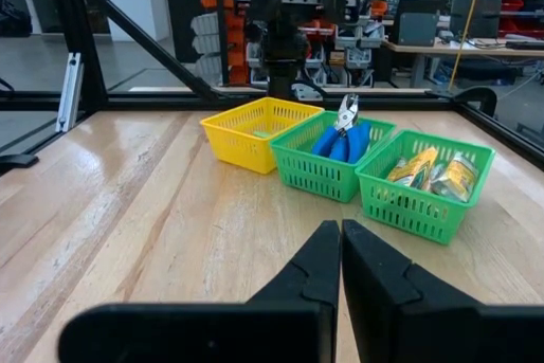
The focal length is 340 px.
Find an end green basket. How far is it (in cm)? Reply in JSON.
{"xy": [413, 210], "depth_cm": 32.6}
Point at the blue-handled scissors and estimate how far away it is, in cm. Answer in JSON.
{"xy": [342, 144], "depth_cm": 41.2}
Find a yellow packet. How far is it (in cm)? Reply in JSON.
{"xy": [408, 174], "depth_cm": 35.3}
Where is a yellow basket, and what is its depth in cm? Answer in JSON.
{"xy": [238, 141], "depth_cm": 44.3}
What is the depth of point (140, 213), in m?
0.367
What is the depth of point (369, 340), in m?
0.074
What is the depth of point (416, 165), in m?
0.364
